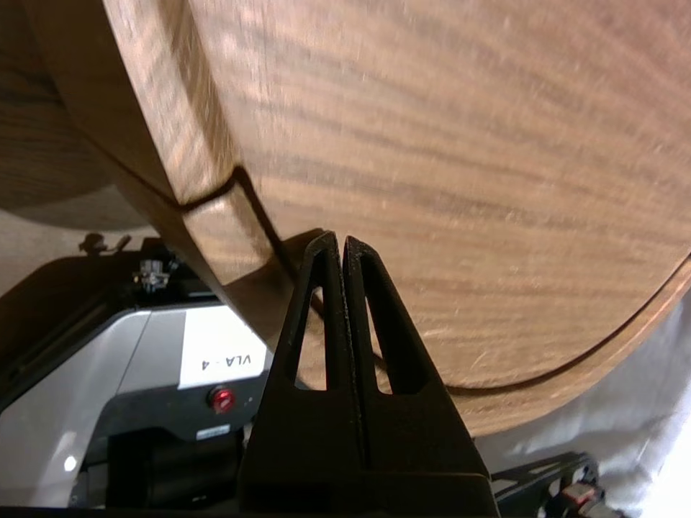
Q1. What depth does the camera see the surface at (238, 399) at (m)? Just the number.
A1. 0.581

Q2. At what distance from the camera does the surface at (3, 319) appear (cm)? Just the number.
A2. 64.7

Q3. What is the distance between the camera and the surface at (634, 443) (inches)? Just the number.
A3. 23.9

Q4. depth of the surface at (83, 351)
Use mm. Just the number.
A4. 447

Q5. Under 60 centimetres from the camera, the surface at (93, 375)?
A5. Yes

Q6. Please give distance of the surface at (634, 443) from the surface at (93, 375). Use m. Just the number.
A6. 0.641

